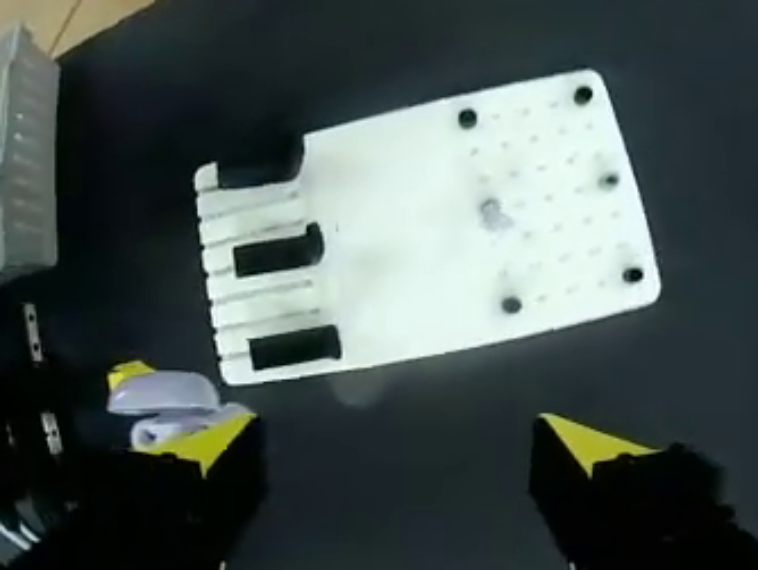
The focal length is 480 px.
nearest to cam (the case located at 166,391|the board located at 559,271): the case
the board located at 559,271 measured width: 15.8 centimeters
the small earbud located at 491,205 distance from lens: 26.8 centimeters
